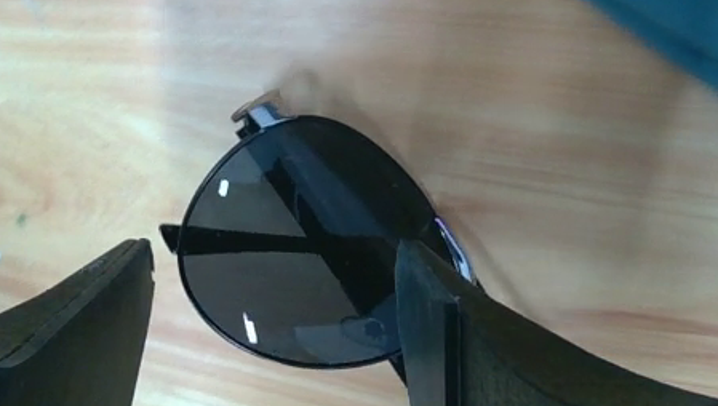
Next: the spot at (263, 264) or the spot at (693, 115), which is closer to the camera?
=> the spot at (693, 115)
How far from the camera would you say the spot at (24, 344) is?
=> 8.4 cm
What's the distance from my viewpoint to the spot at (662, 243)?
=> 14.7 cm
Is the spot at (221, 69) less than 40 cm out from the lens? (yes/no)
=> yes
